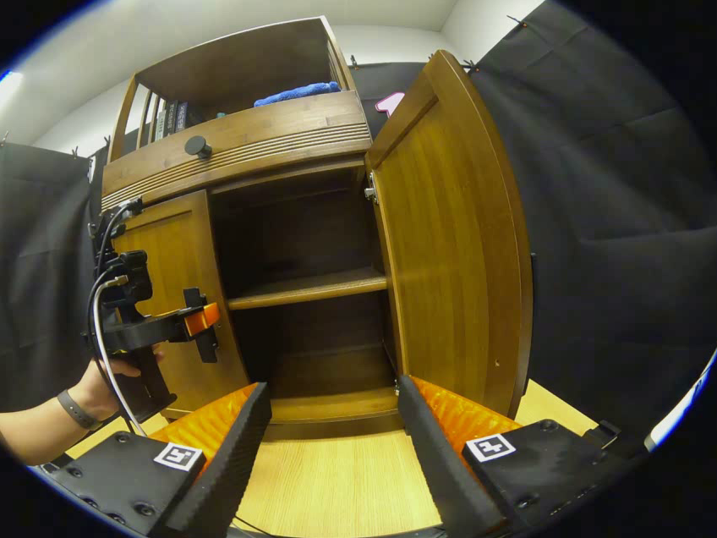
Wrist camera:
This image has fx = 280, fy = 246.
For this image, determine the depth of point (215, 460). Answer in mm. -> About 60 mm.
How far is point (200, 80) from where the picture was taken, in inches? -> 18.5 in, roughly.
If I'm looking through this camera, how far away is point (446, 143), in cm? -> Somewhere near 16.4 cm.
